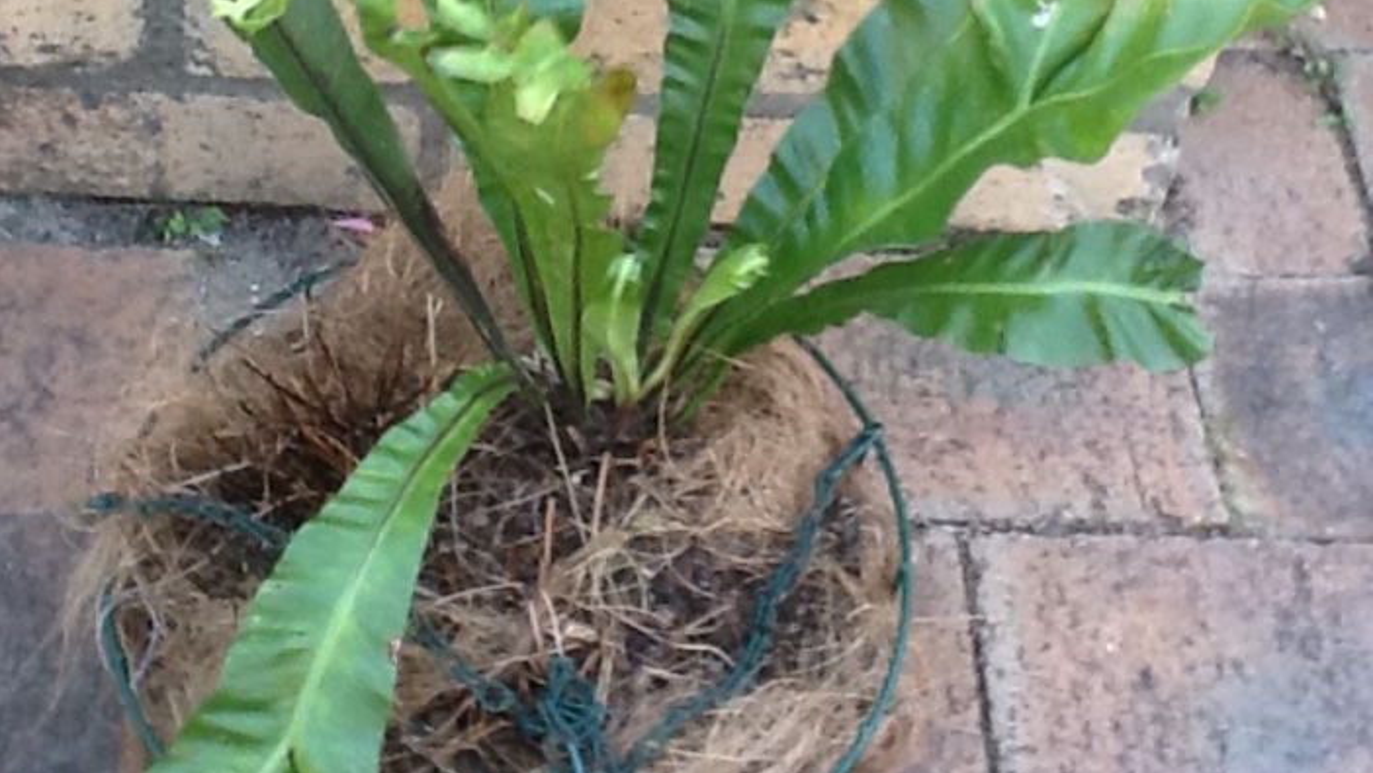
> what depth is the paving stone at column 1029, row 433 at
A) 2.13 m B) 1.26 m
B
